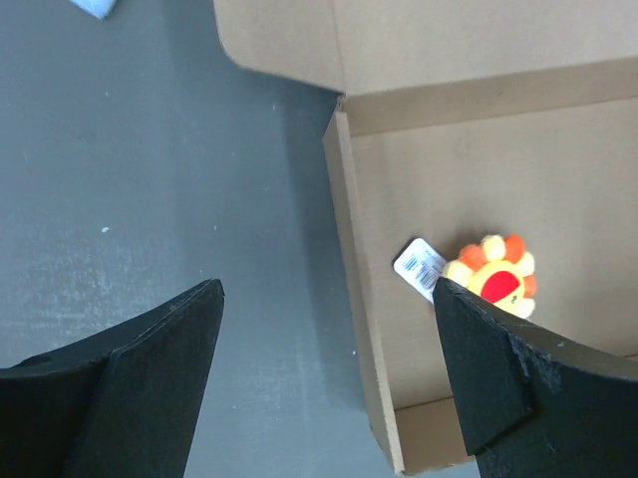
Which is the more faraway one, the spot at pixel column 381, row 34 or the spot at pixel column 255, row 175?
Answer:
The spot at pixel column 255, row 175
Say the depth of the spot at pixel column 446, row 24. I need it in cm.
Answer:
18.0 cm
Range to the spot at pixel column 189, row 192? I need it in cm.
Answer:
23.1 cm
